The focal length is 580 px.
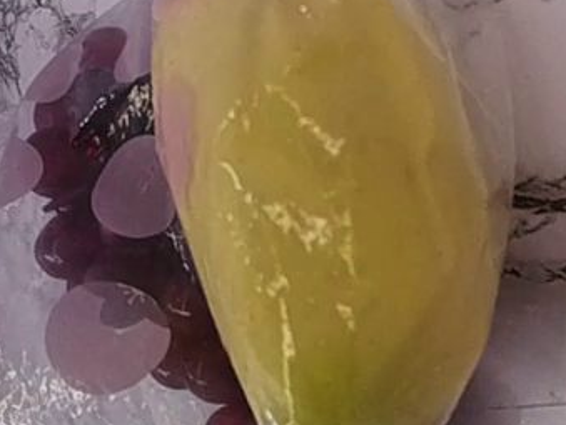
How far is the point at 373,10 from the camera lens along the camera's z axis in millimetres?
87

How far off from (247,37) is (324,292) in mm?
41

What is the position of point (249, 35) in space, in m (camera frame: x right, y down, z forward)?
(-0.005, -0.028, 0.087)

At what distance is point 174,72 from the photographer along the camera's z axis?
9.6 cm

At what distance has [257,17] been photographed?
8.8 centimetres

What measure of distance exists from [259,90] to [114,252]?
0.231 feet

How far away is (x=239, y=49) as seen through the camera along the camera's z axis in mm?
88

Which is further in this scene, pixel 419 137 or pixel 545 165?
pixel 545 165

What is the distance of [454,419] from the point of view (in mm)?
134

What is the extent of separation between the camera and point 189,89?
92 millimetres

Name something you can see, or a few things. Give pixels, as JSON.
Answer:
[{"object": "grapes", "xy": [116, 275]}]

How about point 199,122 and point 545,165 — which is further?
point 545,165

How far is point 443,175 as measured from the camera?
0.082 meters

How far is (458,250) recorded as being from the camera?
8.1cm

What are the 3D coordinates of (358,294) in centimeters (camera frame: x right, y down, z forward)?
(1.0, 1.1, 7.8)

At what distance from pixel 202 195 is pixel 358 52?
0.032 metres

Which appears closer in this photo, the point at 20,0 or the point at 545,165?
the point at 545,165

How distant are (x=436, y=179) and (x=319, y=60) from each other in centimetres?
2.5
